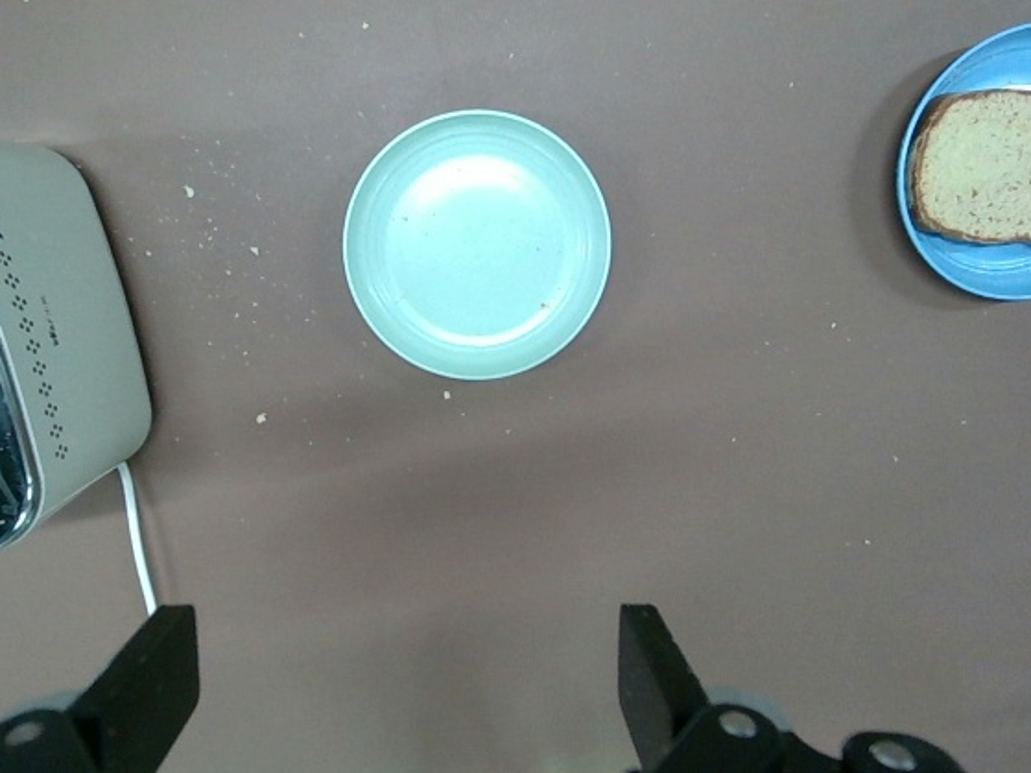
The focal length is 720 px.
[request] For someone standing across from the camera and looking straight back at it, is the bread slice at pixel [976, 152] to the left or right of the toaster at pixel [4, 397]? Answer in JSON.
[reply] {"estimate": "left"}
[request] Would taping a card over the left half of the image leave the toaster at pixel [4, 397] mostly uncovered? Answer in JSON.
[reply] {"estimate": "no"}
